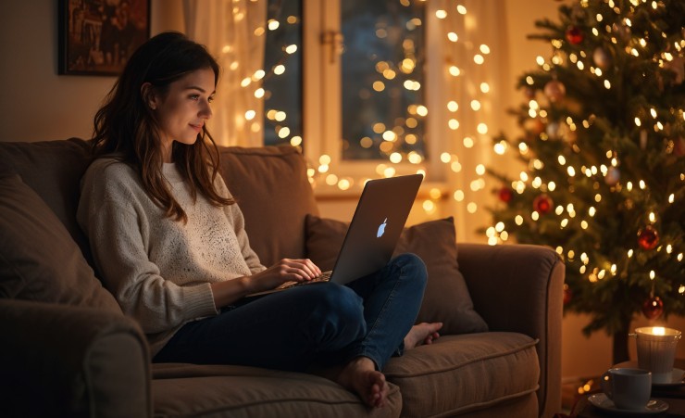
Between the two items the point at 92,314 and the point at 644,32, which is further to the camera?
the point at 644,32

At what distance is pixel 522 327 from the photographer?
101 inches

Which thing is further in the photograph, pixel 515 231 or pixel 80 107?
pixel 515 231

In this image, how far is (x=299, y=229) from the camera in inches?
107

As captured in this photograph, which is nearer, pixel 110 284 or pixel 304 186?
pixel 110 284

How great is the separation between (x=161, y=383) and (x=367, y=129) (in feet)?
7.86

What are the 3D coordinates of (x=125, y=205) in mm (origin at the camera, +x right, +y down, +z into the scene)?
(-508, -9, 2074)

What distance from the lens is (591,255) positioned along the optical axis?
3.08 m

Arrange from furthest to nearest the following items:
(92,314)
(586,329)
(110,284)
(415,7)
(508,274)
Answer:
(415,7), (586,329), (508,274), (110,284), (92,314)

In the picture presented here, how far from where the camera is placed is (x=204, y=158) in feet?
7.87

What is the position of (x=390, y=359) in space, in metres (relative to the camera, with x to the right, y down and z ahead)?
(0.12, 0.37, 2.17)

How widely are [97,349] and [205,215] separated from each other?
0.95 metres

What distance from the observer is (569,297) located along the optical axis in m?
3.17

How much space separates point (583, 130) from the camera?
322cm

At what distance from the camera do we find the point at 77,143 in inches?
92.3

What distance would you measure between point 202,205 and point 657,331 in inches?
46.4

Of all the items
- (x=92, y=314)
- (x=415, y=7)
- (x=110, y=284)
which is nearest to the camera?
(x=92, y=314)

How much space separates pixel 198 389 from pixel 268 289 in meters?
0.43

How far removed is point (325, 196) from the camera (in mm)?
3689

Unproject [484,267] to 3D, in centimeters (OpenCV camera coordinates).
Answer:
(43, 18, 269)

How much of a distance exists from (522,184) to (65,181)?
5.93 ft

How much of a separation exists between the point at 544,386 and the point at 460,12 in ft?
6.11

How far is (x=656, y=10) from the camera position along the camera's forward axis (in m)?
2.99
